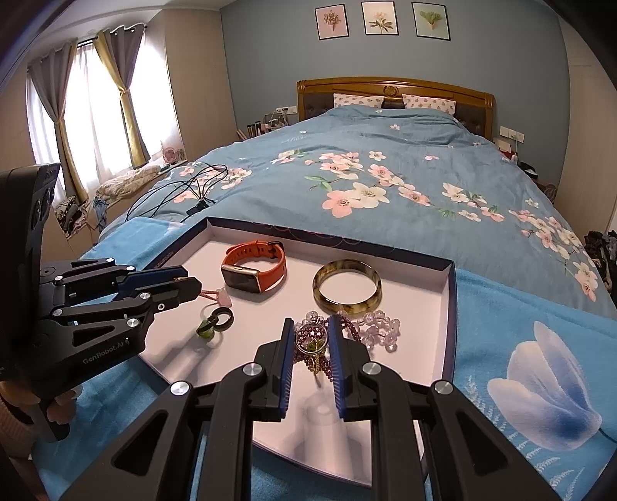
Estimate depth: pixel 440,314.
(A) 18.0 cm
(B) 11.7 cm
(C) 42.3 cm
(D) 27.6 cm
A
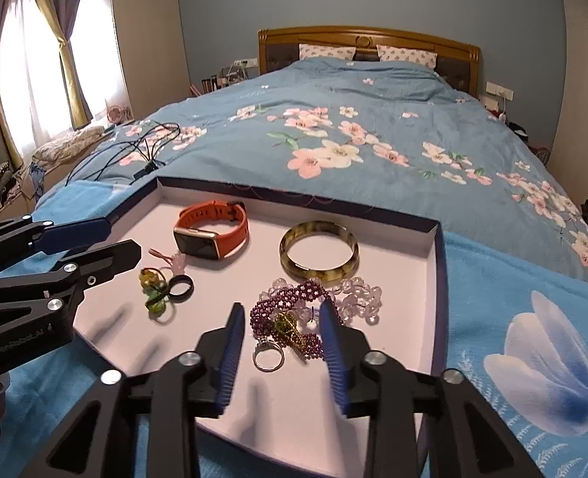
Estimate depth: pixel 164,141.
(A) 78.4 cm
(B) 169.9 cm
A
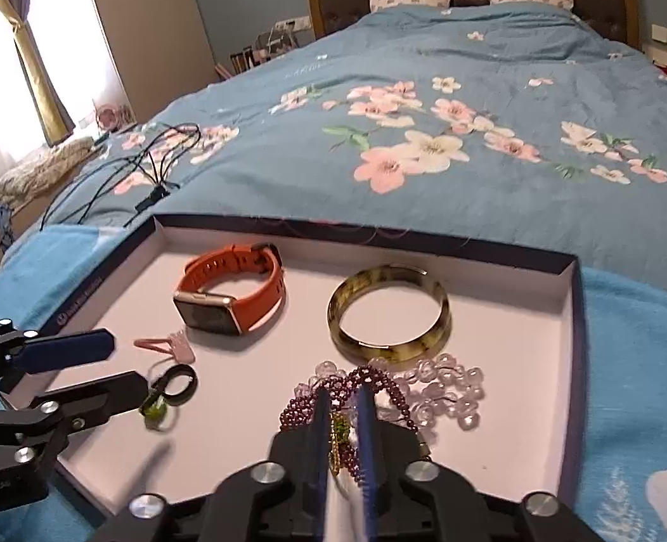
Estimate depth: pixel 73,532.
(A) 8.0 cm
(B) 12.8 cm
B
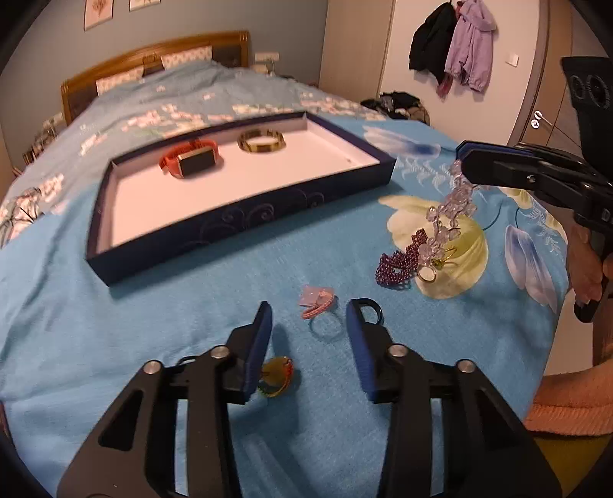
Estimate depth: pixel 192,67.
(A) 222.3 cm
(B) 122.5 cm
B
